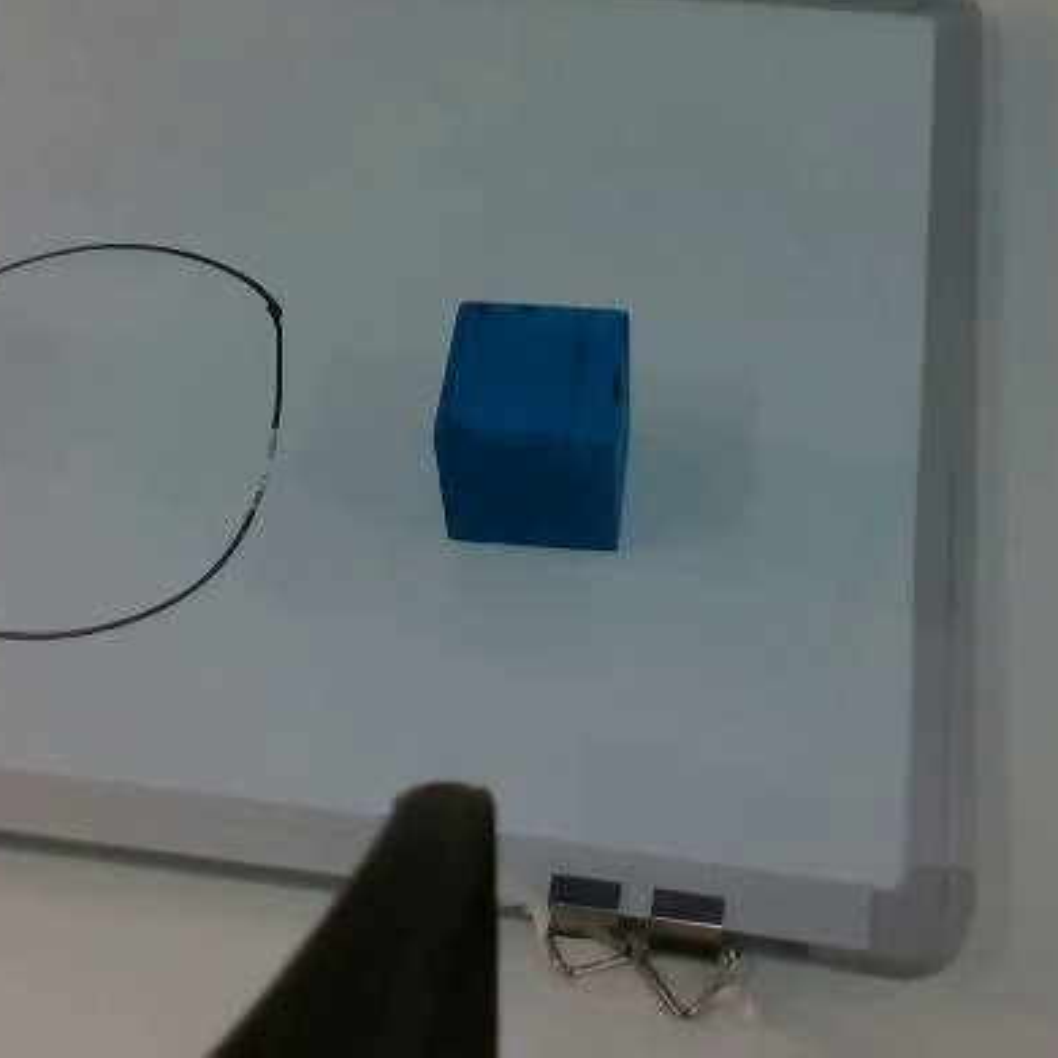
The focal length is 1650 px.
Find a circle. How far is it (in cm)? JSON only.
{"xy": [42, 462], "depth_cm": 49.5}
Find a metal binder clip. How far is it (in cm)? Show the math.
Position in the image: (579, 902)
Edge pixels: (590, 880), (590, 972)
Size in pixels = 972 - 880 = 92 px
Physical size: about 2.1 cm
Distance from the camera = focal length * physical size / size in pixels = 1650 * 2.1 / 92 = 37.7 cm
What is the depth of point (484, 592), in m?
0.460
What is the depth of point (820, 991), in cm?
38.9
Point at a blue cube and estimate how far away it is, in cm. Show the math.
Position in the image: (535, 381)
Edge pixels: (525, 543), (539, 307)
Size in pixels = sqrt((539 - 525)^2 + (543 - 307)^2) = 236 px
Physical size: about 6.6 cm
Distance from the camera = focal length * physical size / size in pixels = 1650 * 6.6 / 236 = 46.1 cm
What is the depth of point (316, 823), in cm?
41.8
